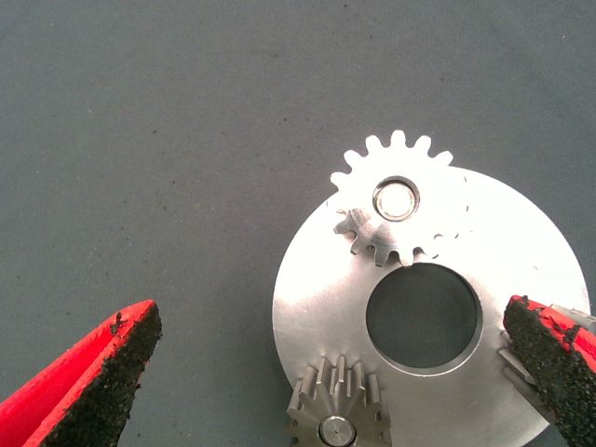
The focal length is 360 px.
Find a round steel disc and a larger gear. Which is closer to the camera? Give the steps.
Round steel disc: at (318, 308), depth ≈ 16.1 cm
Larger gear: at (399, 200), depth ≈ 12.1 cm
Compare the depths: 12.1 < 16.1
Answer: larger gear
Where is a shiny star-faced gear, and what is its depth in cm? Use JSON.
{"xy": [335, 414], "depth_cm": 12.8}
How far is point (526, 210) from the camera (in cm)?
15.3
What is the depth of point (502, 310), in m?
0.152
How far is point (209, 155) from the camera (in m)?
0.178
